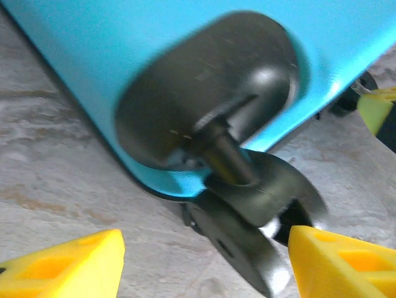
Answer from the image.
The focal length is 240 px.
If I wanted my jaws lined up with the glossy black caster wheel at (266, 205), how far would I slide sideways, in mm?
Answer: Something like 25 mm to the right.
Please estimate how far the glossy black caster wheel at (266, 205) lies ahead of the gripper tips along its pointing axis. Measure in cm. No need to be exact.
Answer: That'd be 1 cm.
